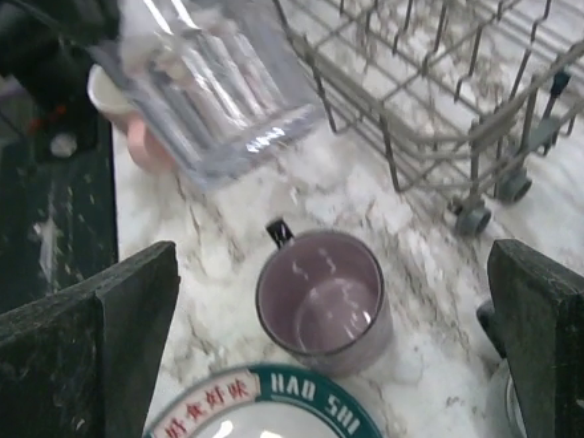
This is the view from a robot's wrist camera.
On which side of the pink mug near (150, 155), right or left as the camera sees it, should a brace go so it doesn't tip when the gripper pushes it sideways?
[a] right
[b] left
Answer:
[b] left
Seen from the camera, to align the gripper with the pink mug near (150, 155), should I move the gripper right or left?
[a] right
[b] left
Answer:
[b] left
Viewed upside down, would the mauve mug near (321, 303) look lower in the photo than the pink mug near (150, 155)?
[a] yes
[b] no
Answer:
[b] no
